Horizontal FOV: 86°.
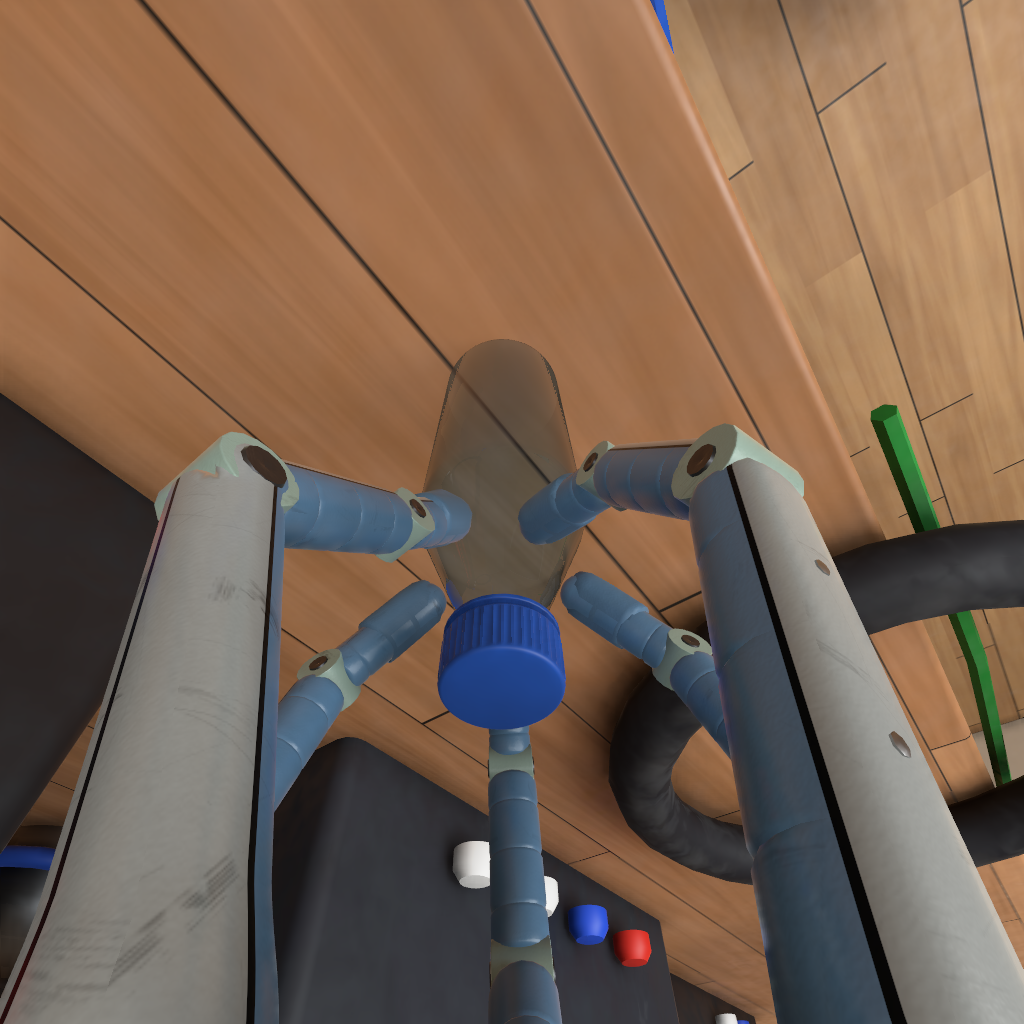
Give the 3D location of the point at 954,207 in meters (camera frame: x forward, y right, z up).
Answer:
(0.990, 0.797, 0.548)

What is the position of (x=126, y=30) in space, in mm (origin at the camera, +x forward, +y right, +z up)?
(217, -152, 190)

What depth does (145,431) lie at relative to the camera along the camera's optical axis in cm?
32.2

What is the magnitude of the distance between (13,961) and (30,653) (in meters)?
0.548

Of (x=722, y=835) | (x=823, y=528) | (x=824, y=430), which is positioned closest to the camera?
(x=824, y=430)

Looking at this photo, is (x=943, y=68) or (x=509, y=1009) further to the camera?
(x=943, y=68)

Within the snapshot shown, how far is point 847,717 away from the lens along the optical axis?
0.147 feet

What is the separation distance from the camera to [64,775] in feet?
1.788

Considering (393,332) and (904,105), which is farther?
(904,105)

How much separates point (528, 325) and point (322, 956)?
445mm

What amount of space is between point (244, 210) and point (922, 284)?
1265mm

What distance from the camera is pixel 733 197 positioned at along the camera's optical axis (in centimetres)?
25.6

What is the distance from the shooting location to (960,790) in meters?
0.581

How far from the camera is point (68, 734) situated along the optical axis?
0.257m

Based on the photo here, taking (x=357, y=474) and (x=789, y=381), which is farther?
(x=357, y=474)

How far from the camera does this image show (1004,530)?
13.34 inches

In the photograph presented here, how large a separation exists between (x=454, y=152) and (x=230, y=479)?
23.0 cm

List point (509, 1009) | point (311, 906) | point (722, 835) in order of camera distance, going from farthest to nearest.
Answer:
point (722, 835) > point (311, 906) > point (509, 1009)

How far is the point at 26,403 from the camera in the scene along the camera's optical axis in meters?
0.310

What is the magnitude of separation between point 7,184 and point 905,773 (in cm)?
37.0

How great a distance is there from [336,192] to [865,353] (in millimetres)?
1229

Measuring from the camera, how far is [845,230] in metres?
1.010

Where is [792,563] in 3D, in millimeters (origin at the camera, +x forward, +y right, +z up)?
(59, 30, -6)
